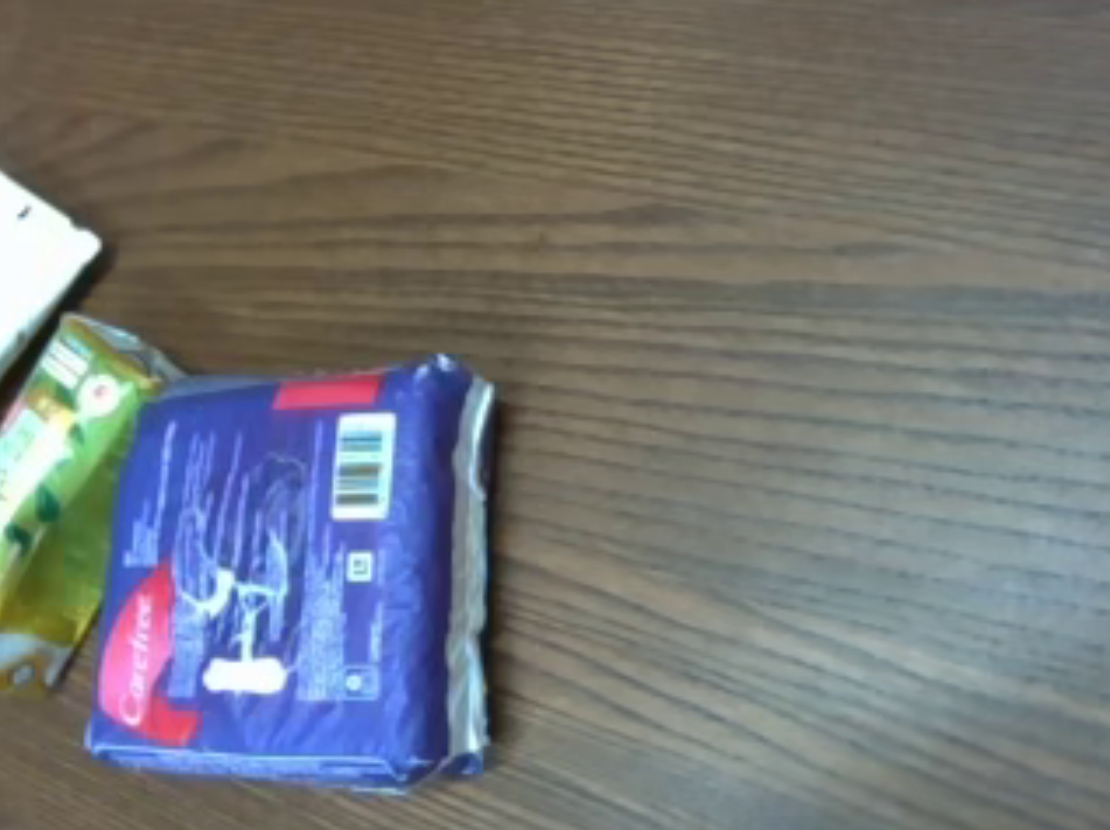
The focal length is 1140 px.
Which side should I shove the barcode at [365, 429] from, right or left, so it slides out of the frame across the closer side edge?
right

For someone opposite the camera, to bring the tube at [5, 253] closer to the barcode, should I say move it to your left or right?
left

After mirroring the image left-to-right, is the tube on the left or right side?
right

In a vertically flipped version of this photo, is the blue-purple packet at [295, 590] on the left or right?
left

